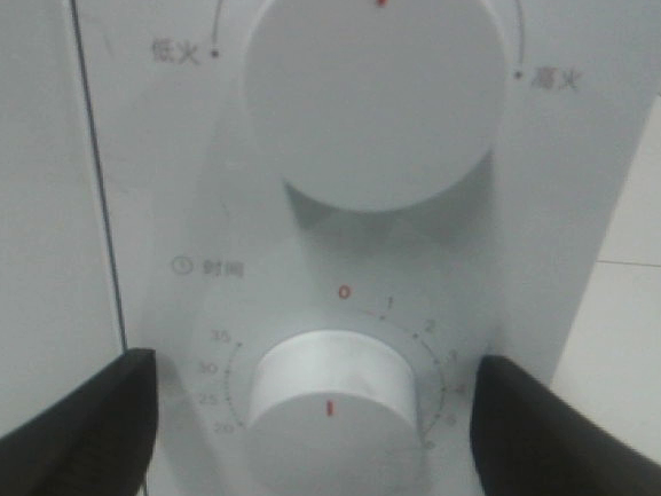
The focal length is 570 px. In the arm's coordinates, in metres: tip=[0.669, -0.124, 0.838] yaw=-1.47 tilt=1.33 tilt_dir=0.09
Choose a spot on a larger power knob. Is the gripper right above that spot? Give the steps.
Larger power knob: pixel (371, 93)
Where the gripper would land: (345, 436)
Offset right in the picture ≈ -0.004 m
Offset up in the picture ≈ 0.001 m
Picture right, in the arm's axes = (cos(yaw), sin(yaw)) = (cos(-1.47), sin(-1.47)) = (0.101, -0.995)
Picture up, in the arm's axes = (-sin(yaw), cos(yaw)) = (0.995, 0.101)
Move = offset right × picture right + offset up × picture up = -0.004 × (0.101, -0.995) + 0.001 × (0.995, 0.101) = (0.001, 0.004) m
New position = tip + move = (0.669, -0.124) + (0.001, 0.004) = (0.670, -0.120) m
Length of the move = √(0.001² + 0.004²) = 0.004 m
Lined up (within 0.02 m)? 0.004 < 0.02, so yes
